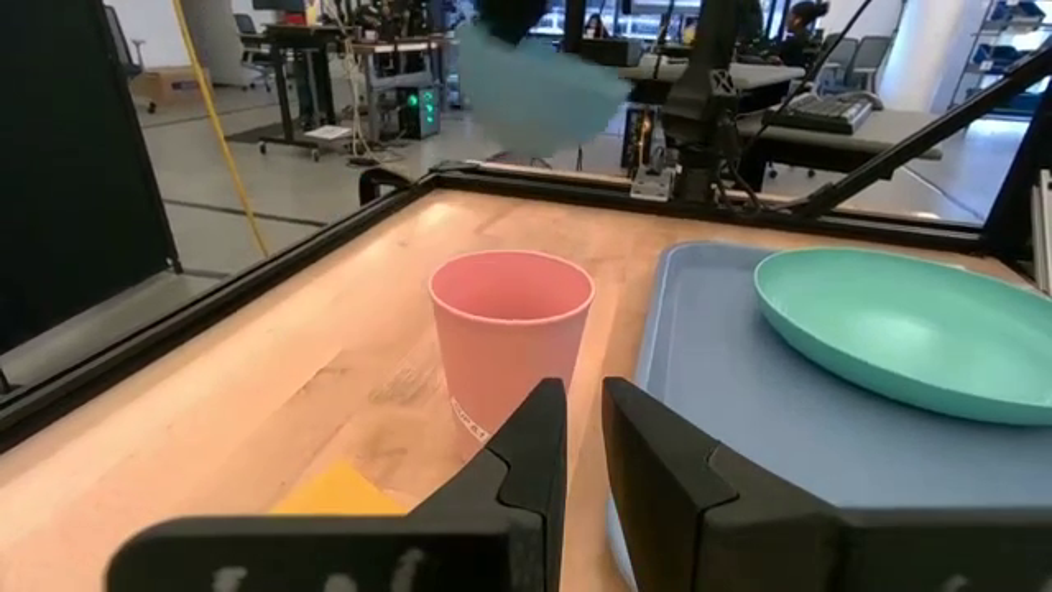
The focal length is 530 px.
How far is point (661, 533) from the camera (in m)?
0.07
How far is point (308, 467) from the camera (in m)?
0.28
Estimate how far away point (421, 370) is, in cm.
37.0
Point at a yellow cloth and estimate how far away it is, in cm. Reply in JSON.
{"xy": [341, 492], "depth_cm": 25.8}
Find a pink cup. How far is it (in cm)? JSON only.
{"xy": [510, 295], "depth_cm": 29.9}
